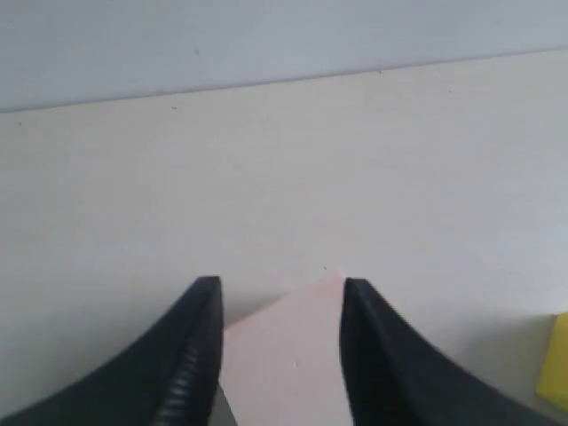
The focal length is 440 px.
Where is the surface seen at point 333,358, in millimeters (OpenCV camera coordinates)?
(25, 82, 217)

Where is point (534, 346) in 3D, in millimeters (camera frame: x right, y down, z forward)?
(176, 107, 308)

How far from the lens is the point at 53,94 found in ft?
1.097

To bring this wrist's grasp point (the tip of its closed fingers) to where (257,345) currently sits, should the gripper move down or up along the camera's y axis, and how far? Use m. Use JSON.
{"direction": "down", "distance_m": 0.043}

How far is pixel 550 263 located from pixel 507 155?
9.2cm

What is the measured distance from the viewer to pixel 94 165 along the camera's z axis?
325 mm

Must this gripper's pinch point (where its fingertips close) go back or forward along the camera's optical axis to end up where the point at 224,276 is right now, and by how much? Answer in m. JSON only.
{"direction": "forward", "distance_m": 0.185}

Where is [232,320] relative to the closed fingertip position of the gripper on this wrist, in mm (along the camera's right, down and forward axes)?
(-35, 54, 174)

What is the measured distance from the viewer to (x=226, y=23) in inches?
11.80

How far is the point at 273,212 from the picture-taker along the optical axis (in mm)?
326

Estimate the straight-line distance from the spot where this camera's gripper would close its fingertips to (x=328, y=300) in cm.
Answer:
11.3

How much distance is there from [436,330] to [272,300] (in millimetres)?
116

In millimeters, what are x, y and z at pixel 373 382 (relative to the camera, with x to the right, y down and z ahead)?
(18, 38, 88)

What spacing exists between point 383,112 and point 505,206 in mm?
122

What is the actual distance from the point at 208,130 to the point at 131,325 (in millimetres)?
154

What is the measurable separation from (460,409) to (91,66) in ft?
1.057

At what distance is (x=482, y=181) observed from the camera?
355 mm

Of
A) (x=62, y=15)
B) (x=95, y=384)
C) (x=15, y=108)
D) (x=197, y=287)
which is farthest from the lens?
(x=15, y=108)

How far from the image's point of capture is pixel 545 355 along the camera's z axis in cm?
30.7

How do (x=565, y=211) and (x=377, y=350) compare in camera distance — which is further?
(x=565, y=211)

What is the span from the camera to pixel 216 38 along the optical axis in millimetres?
311

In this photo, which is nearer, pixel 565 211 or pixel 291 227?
pixel 291 227

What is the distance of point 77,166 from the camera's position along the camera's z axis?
32.3 cm

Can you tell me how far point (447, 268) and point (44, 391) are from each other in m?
0.279

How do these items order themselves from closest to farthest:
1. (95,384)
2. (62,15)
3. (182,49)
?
1. (95,384)
2. (62,15)
3. (182,49)

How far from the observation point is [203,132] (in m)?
0.345

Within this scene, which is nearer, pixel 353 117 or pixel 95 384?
pixel 95 384
